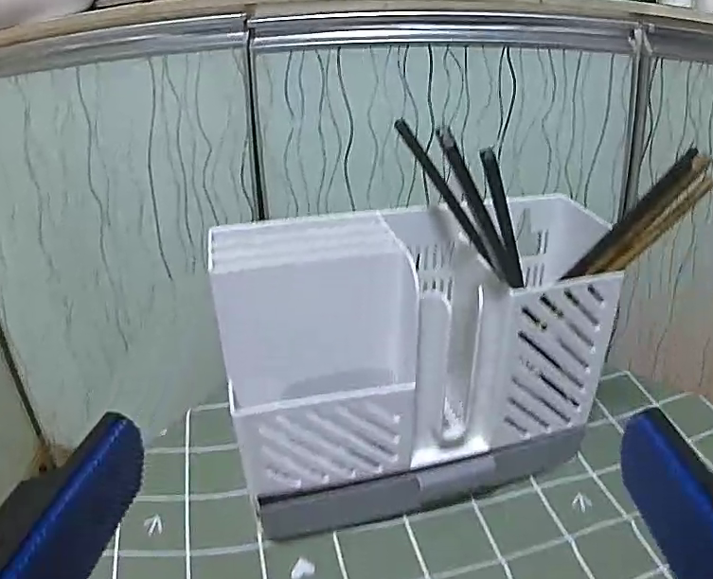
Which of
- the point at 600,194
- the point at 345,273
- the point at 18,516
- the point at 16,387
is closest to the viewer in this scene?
the point at 18,516

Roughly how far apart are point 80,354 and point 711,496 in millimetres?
867

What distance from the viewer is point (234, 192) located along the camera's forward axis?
678mm

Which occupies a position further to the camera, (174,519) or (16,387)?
(16,387)

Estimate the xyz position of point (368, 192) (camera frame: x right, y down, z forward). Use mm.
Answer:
(14, -113, 673)

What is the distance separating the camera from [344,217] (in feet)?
1.148

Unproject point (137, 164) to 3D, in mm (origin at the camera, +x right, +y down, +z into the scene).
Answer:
(-267, -150, 662)

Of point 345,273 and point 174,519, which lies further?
point 174,519

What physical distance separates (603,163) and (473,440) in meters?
0.430

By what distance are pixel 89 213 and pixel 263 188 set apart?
23.8 cm

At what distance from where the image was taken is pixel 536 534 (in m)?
0.345

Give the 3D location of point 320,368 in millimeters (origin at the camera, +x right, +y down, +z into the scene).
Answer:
(-20, 44, 323)

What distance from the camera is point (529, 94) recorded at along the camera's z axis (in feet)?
1.998

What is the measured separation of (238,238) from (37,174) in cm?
50.7

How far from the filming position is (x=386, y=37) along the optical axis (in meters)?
0.587

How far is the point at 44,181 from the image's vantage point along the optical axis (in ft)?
2.208

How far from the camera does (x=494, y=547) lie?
0.340 meters

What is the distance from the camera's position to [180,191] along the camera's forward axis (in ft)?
2.226

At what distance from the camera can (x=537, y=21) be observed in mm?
568

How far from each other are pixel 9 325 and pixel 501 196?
79.5cm

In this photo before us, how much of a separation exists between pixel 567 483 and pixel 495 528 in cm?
6.9

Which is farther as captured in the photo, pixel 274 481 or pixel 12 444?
pixel 12 444

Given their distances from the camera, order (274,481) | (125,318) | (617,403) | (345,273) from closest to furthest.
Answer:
(345,273), (274,481), (617,403), (125,318)
